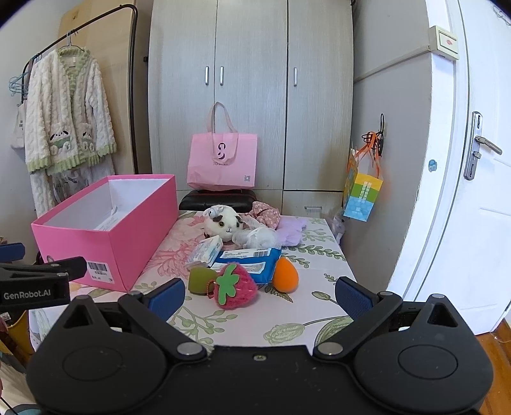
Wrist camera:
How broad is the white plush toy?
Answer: 7.4 cm.
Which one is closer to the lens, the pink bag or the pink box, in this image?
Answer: The pink box.
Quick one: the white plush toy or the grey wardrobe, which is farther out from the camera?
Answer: The grey wardrobe.
